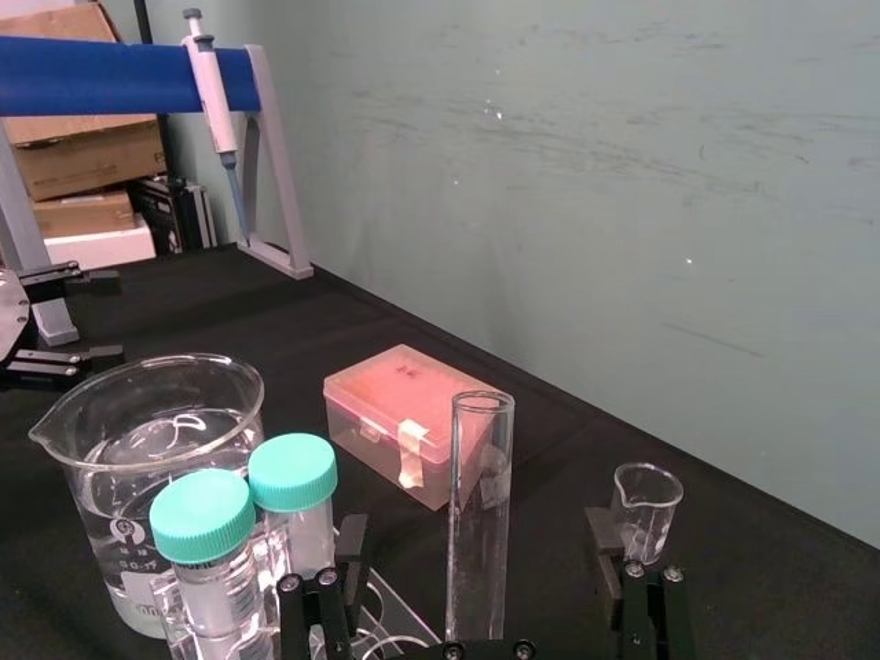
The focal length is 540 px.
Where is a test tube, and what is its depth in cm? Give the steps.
Position in the image: (292, 468)
Edge pixels: (259, 506), (330, 506)
Apparent size = 330 - 259 = 71 px
Real size ≈ 2.8 cm
Distance = focal length · real size / apparent size = 540 · 2.8 / 71 = 21.3 cm
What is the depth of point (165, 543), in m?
0.182
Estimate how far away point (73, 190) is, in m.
1.613
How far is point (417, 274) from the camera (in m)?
1.067
